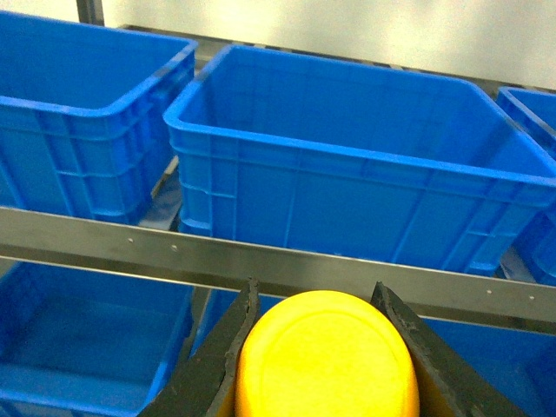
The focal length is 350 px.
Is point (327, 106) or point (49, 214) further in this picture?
point (327, 106)

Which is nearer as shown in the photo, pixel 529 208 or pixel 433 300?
pixel 529 208

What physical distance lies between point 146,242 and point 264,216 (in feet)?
0.50

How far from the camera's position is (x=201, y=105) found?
0.44m

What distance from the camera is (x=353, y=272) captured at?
16.05 inches

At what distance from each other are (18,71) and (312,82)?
20.66 inches

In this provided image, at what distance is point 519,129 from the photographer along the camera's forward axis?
0.45m

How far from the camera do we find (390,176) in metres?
0.34

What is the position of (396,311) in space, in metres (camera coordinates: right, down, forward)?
(0.027, 0.023, 0.085)

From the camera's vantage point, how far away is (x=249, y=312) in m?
0.08

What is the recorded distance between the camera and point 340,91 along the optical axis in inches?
22.77

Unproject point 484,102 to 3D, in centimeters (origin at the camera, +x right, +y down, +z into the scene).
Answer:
(30.0, -17.4, 52.5)

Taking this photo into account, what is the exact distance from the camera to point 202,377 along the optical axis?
6.4cm

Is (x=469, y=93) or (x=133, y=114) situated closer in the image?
(x=133, y=114)

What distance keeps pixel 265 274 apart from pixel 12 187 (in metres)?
0.31

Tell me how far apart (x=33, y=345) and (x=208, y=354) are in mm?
1007

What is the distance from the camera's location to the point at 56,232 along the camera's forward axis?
0.43 meters

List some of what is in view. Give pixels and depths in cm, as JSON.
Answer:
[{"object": "steel shelf rail", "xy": [261, 261], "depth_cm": 40.5}, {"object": "yellow button", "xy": [326, 356], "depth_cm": 7.1}, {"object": "blue box", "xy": [365, 166], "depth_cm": 32.7}]
